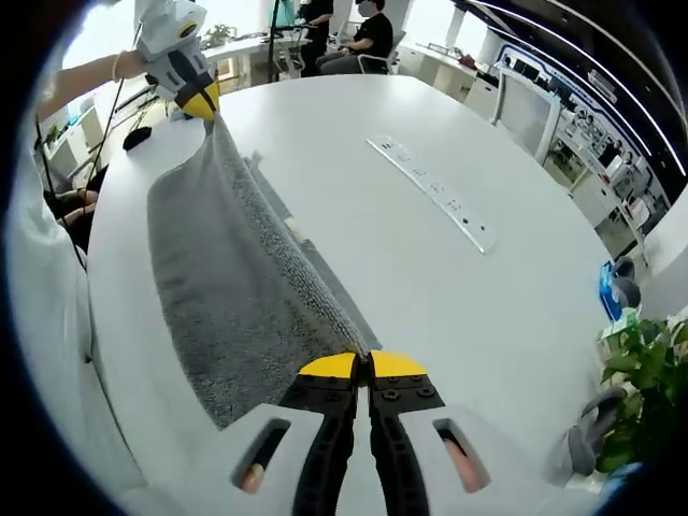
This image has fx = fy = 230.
How far apart are the table @ 430,290 and pixel 357,346 in real space, point to point?
Options: 42 mm | 81 mm | 154 mm | 22 mm
Answer: 154 mm
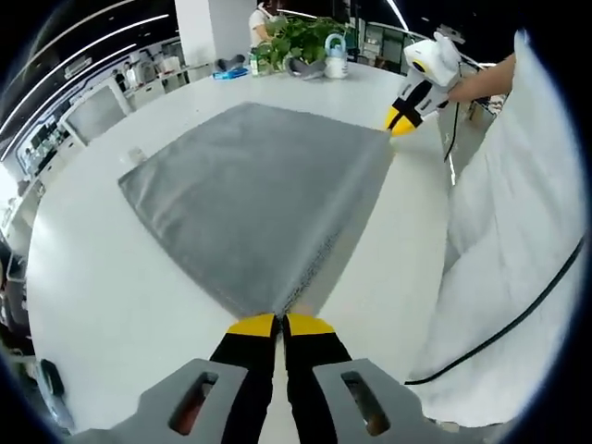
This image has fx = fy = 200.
How far apart are the grey terry-cloth towel @ 250,199 and pixel 229,315 in real space, point to point?
Options: 126 mm | 266 mm
Answer: 126 mm
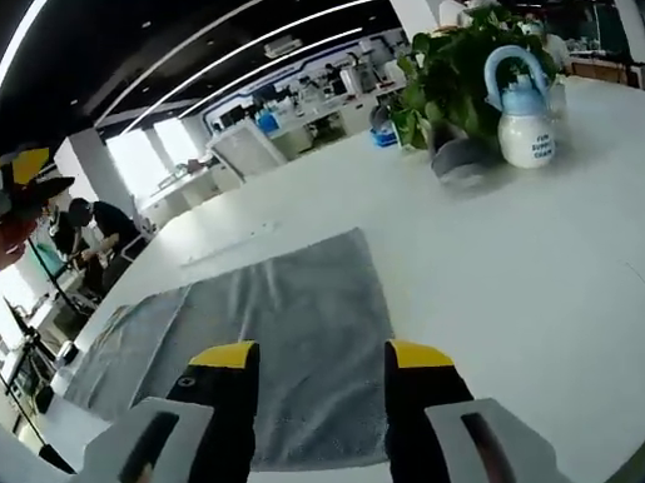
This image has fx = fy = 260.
How far apart are pixel 99,113 and the white spray bottle @ 521,122 in real space, point to point?
Options: 5570 mm | 1375 mm | 2768 mm
Answer: 5570 mm
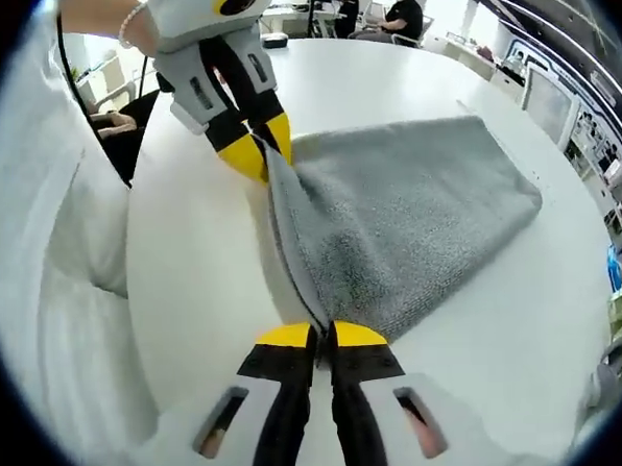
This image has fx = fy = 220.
How far apart are pixel 298,137 and pixel 339,121 in real space, point to point?
Options: 27 mm | 44 mm | 71 mm | 16 mm
Answer: 71 mm
